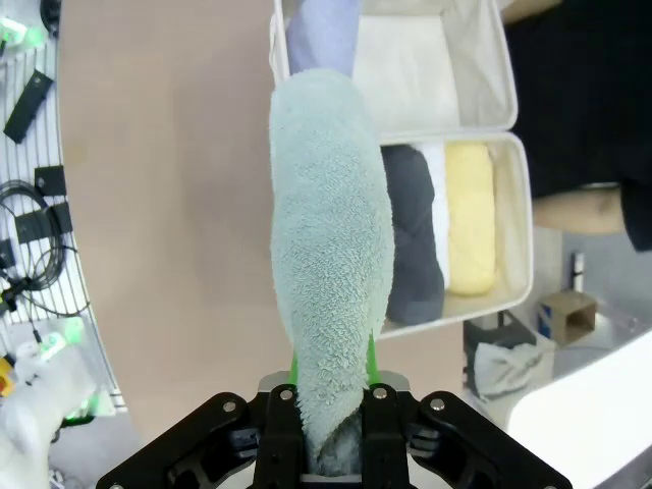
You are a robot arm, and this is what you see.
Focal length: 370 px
Query: farther from camera: the yellow roll near [471, 220] or point [596, 432]?
Result: point [596, 432]
Query: distance camera point [545, 253]
Result: 1620 mm
Query: Tell me the distance from the camera to point [229, 354].
Result: 546 mm
Query: what depth is point [103, 437] at
Result: 1469 mm
